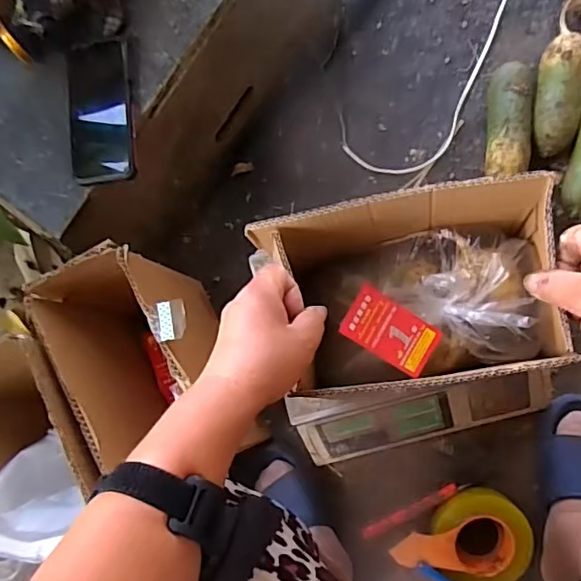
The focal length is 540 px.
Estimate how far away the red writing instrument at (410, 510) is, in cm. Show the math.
Edges: (362, 538), (459, 487)
Physical size: about 14.7 cm
Size in pixels = sqrt((459 - 362)^2 + (538 - 487)^2) = 110 px
Depth = focal length * physical size / size in pixels = 540 * 14.7 / 110 = 72.2 cm
